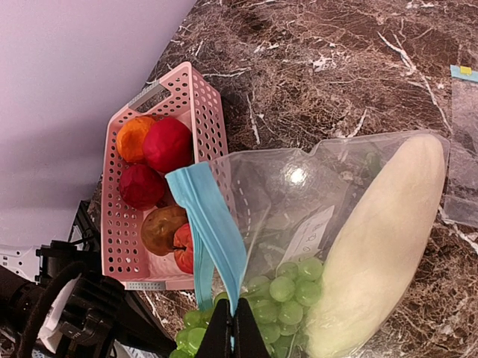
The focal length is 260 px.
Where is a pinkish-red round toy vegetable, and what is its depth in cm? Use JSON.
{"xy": [142, 186], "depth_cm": 36.2}
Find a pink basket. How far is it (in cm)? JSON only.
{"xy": [193, 104], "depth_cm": 29.9}
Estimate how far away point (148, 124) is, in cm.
38.7
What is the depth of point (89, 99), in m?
0.510
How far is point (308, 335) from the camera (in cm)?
16.3
